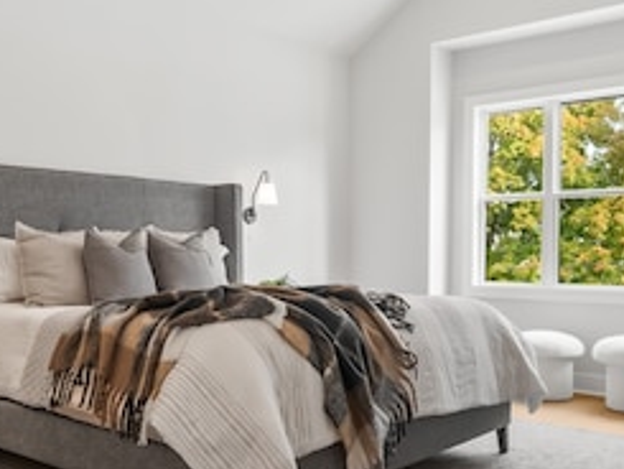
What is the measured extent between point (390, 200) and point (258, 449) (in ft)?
14.0

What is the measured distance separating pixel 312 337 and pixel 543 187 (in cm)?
389

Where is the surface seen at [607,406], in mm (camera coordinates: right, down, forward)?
(1811, 1066, 4962)

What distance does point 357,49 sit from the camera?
6.61 m

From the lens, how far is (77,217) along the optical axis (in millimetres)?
4361

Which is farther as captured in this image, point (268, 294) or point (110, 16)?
point (110, 16)

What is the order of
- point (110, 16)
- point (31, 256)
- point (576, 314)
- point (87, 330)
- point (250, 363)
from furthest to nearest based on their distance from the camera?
point (576, 314), point (110, 16), point (31, 256), point (87, 330), point (250, 363)

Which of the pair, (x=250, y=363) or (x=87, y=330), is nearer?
(x=250, y=363)

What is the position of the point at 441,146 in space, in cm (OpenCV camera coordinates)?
(101, -69, 634)

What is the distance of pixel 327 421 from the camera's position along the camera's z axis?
8.52ft

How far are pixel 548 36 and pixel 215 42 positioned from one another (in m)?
2.45

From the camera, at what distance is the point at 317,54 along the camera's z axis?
251 inches

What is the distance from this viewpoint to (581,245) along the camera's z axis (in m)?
5.83

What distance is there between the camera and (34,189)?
414cm

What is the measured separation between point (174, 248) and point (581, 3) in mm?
3247

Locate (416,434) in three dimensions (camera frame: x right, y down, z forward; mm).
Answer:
(406, 791, 3125)

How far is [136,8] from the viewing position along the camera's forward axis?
491 centimetres

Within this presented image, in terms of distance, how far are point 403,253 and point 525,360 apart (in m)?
2.72

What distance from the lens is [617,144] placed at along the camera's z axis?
5.70 m

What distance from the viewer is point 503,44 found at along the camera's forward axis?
20.2 feet

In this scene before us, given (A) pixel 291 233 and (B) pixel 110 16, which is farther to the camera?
(A) pixel 291 233

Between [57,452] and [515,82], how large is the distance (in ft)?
14.7

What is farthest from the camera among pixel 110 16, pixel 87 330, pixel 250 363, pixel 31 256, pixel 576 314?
pixel 576 314
